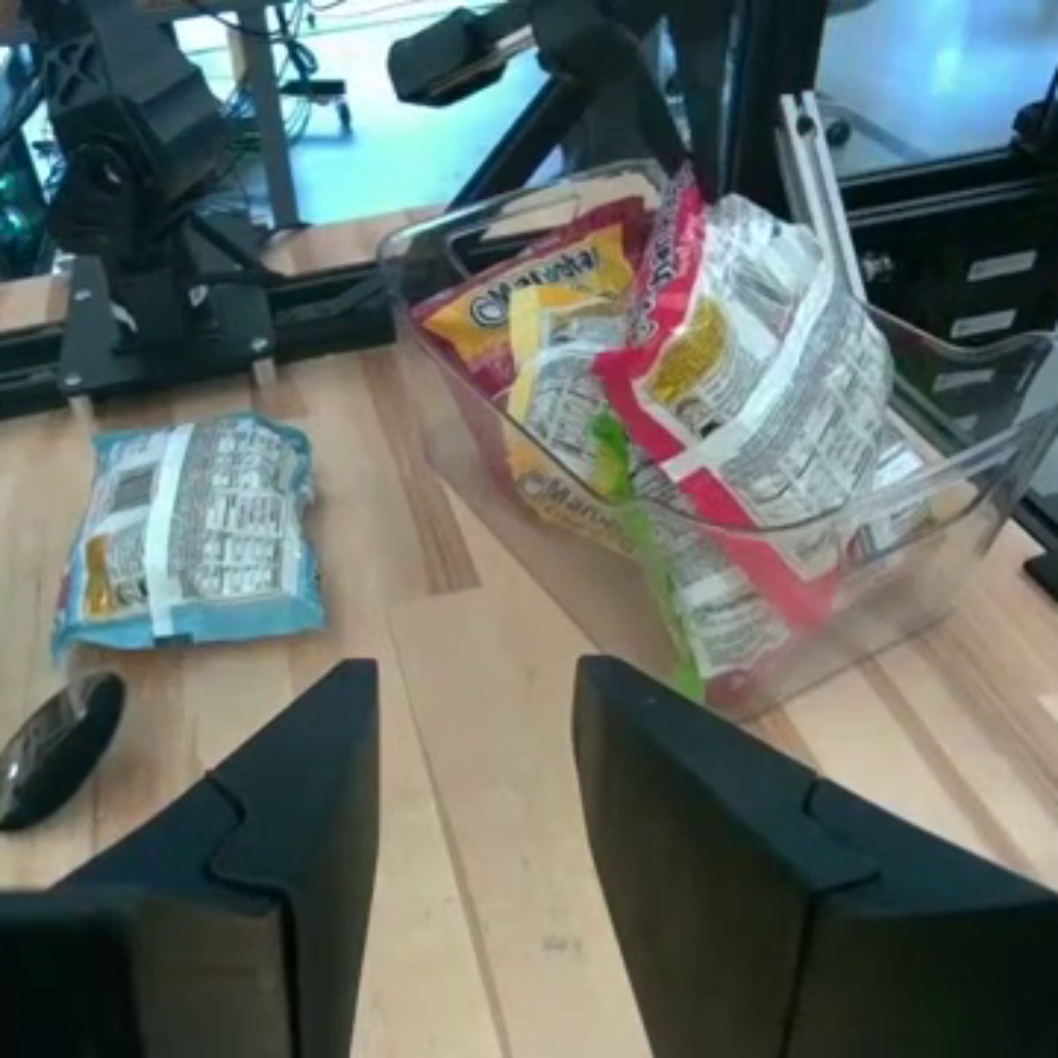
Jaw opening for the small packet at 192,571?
Just about 9.7cm.

